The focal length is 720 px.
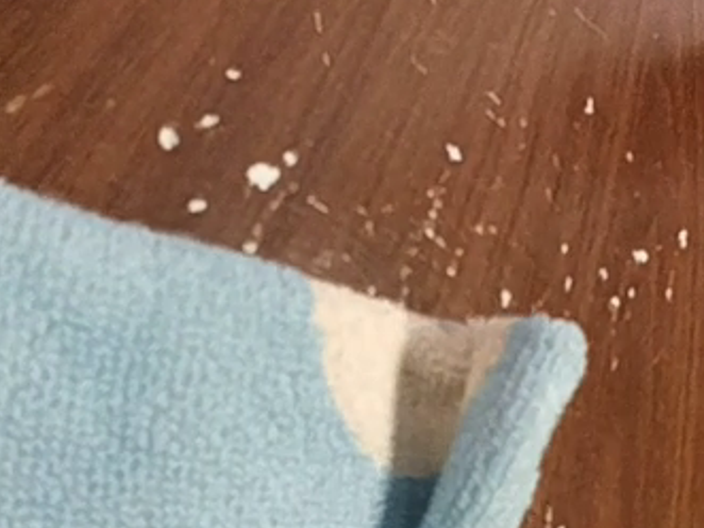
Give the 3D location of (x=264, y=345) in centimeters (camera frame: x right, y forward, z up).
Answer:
(-1.0, 7.8, -0.9)

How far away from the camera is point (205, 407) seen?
2.81 inches

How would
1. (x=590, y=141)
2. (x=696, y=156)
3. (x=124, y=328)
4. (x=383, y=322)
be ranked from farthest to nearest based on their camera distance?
(x=696, y=156), (x=590, y=141), (x=383, y=322), (x=124, y=328)

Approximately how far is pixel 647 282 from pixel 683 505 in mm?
59

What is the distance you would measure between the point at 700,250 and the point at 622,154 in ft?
0.16

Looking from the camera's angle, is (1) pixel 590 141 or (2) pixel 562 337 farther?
(1) pixel 590 141

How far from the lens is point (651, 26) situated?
22.8 centimetres

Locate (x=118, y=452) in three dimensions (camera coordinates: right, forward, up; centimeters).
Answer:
(-2.3, 6.4, -1.7)

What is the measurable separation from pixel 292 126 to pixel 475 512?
2.48 inches

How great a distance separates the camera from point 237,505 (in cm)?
7.1

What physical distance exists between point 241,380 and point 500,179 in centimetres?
8.4

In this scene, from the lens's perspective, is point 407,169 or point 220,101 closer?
point 220,101

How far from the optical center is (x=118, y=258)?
69 millimetres

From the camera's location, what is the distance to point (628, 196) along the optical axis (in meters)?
0.18

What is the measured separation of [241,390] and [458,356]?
0.119 feet

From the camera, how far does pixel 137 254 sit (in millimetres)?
70

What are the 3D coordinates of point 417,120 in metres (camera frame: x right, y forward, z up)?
(0.012, 0.129, 0.026)

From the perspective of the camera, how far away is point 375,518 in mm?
84

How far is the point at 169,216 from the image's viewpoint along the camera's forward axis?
9.2cm

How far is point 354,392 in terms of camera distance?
0.09 meters

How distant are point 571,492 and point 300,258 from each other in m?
0.07

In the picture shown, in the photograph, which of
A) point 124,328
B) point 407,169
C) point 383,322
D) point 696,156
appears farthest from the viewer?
point 696,156

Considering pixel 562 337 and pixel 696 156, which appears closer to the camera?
pixel 562 337
